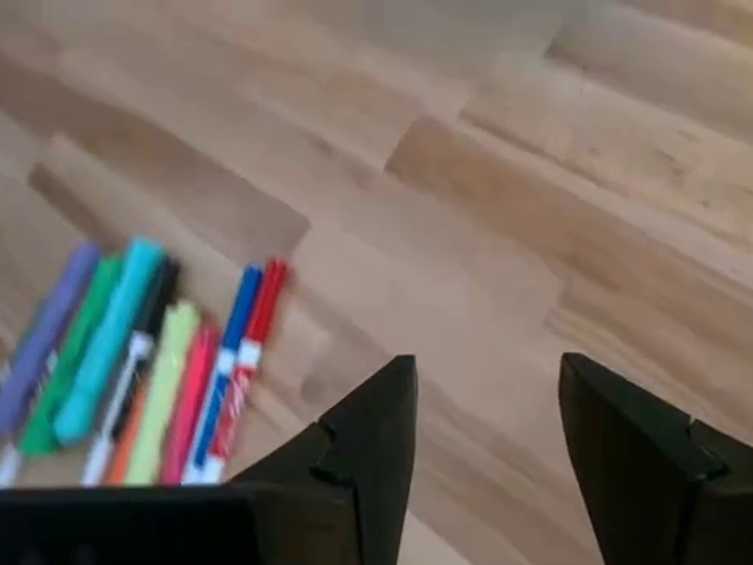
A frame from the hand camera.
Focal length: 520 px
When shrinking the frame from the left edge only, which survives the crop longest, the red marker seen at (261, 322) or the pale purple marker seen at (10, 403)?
the red marker
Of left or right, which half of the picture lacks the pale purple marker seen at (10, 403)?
right
